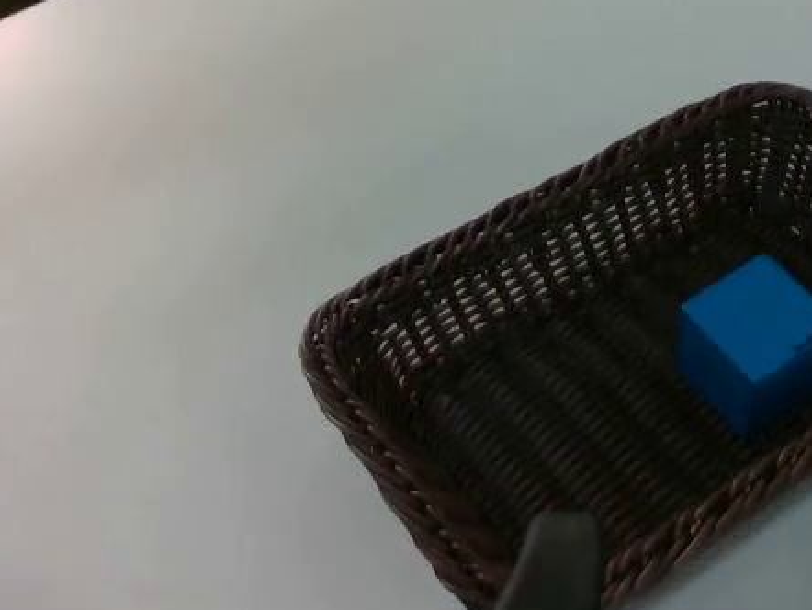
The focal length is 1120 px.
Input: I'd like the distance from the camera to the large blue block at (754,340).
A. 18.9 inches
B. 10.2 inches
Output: A.
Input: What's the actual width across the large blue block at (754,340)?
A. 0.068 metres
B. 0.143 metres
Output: A.
